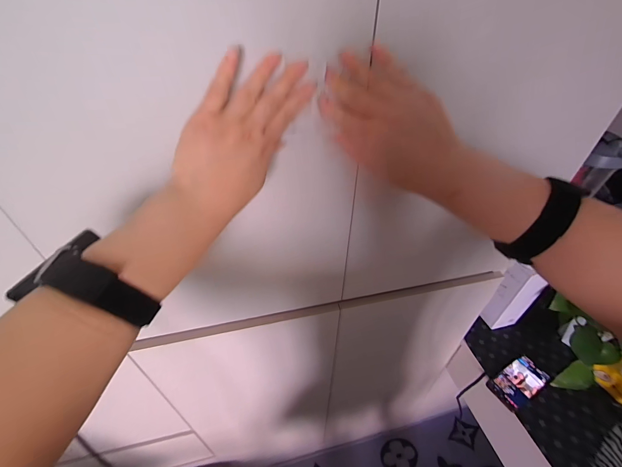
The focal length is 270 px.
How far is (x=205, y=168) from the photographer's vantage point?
23.0 cm

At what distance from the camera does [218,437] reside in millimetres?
855

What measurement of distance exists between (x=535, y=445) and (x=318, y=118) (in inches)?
33.96

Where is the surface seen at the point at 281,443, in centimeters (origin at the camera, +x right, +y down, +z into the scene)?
(-11.6, 83.3, 107.4)

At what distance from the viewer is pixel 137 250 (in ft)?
0.626

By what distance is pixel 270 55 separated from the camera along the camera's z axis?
0.248 m

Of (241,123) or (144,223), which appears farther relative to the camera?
(241,123)

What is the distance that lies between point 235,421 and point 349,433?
64.2 cm

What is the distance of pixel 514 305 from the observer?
771 mm

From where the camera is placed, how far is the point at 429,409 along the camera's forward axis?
107.6cm

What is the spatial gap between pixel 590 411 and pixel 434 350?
1.237 ft

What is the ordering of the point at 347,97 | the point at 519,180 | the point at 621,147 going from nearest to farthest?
the point at 519,180, the point at 347,97, the point at 621,147

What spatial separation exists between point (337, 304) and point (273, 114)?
1.335 ft

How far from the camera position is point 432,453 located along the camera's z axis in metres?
1.319

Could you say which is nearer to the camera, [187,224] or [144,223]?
[144,223]

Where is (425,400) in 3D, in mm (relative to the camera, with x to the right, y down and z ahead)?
(449, 658, 1067)

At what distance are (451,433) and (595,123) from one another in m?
1.531

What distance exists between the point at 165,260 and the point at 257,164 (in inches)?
4.55

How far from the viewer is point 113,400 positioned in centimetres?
70.5

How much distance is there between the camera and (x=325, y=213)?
40.9 cm

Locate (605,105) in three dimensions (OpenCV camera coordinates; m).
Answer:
(0.453, -0.197, 0.418)

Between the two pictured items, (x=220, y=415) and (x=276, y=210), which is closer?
(x=276, y=210)

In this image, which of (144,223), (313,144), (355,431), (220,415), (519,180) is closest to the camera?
(144,223)
